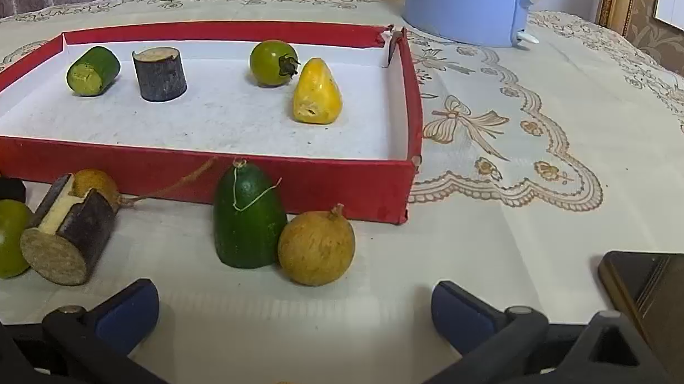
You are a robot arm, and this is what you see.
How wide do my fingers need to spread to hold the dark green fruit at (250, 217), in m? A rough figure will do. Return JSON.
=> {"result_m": 0.03}
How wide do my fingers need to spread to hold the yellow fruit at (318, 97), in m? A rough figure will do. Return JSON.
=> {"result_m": 0.03}
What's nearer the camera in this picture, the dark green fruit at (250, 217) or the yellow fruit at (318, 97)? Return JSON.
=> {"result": "dark green fruit"}
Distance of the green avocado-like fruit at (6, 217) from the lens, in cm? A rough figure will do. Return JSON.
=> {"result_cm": 15}
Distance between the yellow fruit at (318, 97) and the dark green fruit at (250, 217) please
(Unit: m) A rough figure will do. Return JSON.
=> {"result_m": 0.11}
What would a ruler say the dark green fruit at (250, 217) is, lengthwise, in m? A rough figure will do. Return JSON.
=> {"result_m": 0.04}
